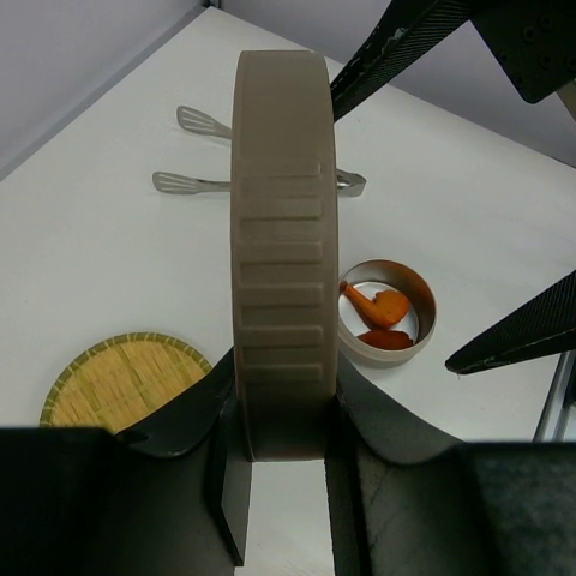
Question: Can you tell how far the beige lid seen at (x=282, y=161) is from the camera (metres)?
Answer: 0.089 metres.

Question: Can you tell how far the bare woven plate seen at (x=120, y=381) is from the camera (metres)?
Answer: 0.480 metres.

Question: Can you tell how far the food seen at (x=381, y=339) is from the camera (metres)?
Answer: 0.512 metres.

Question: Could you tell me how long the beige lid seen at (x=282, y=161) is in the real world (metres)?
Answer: 0.093 metres.

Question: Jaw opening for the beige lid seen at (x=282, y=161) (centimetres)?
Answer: 2.0 centimetres.

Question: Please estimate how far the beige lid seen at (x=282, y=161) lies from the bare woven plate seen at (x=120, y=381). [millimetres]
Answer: 441 millimetres.

